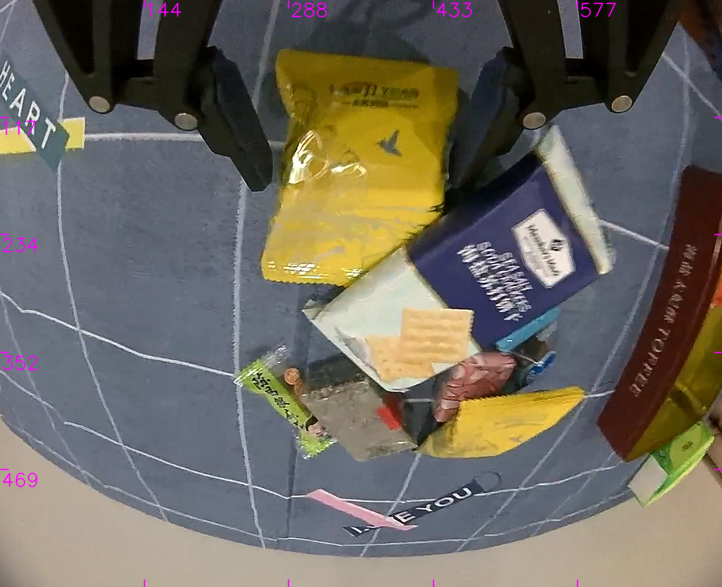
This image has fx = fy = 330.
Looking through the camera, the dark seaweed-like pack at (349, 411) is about 6.0 inches away.
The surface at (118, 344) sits 6.5 inches from the camera.
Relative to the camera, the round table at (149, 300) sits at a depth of 6.0 inches.
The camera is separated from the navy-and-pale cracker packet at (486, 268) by 4.3 inches.
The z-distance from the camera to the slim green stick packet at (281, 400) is 6.3 inches.
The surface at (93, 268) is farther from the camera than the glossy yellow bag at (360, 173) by 1.3 inches.
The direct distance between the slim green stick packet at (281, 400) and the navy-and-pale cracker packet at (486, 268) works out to 4.7 inches.
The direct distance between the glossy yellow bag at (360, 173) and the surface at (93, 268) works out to 6.4 inches.
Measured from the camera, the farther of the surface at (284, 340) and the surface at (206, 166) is the surface at (284, 340).
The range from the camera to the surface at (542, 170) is 3.6 inches.
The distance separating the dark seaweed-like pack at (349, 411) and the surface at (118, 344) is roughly 6.0 inches.
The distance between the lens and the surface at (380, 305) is 4.9 inches.
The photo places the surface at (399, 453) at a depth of 8.2 inches.
